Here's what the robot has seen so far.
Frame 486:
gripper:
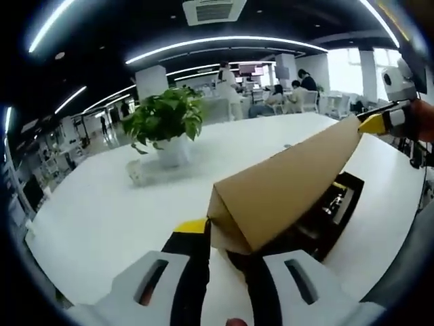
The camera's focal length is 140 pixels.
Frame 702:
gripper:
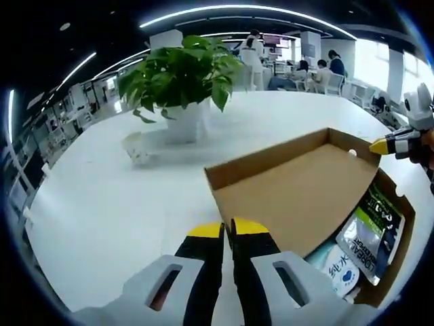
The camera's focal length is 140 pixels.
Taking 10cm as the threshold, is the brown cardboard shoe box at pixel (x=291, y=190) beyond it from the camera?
Yes.
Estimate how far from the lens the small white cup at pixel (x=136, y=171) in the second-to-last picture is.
45.8cm.
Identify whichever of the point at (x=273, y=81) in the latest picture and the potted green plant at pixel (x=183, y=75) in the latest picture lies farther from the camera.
The point at (x=273, y=81) in the latest picture.
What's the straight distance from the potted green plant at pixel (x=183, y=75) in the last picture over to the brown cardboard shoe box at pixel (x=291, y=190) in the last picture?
31.7cm.
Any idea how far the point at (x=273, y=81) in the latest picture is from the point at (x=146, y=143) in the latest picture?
290.6cm.
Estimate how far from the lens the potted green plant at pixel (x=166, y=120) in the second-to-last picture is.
45.1cm.
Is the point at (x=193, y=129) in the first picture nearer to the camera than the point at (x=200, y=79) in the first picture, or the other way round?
The point at (x=193, y=129) in the first picture.
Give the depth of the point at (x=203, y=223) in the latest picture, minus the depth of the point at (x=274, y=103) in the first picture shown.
-275.5cm.
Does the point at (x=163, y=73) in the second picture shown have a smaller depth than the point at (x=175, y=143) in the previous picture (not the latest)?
Yes.
